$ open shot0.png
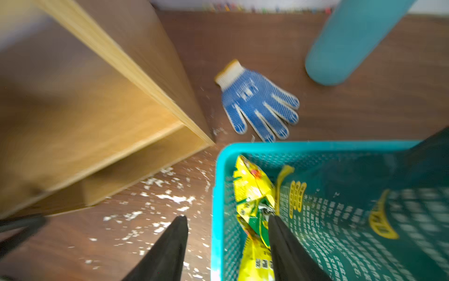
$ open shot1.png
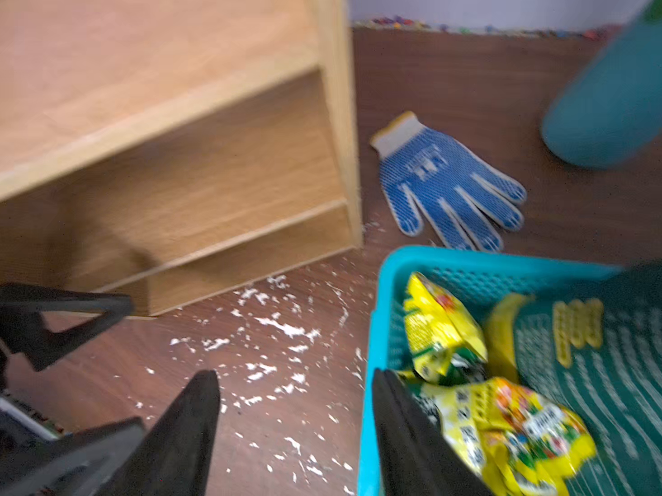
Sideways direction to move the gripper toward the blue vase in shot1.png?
right

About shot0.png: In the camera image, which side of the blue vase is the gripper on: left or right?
left

